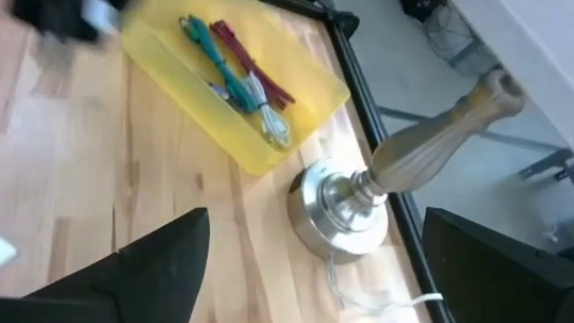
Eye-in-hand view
### Give the depth of pixel column 76, row 154 relative to the camera.
Looks like 331 millimetres.

### distance camera pixel column 176, row 161
Roughly 378 millimetres from the viewpoint.

### Tell me the distance from the viewpoint to pixel column 81, row 205.
Roughly 310 millimetres from the viewpoint.

### Taking depth into account, what's the distance between pixel column 256, row 245 and pixel column 353, row 175?
Best guess: 132 millimetres.

### Please compute the straight-line distance between pixel column 81, row 205 and pixel column 447, row 262.
Roughly 315 millimetres in a straight line.

### Straight-line distance, pixel column 76, row 154 to pixel column 176, row 161?
94 millimetres

### What distance is pixel column 147, row 212 from the camera at?
Roughly 334 millimetres.

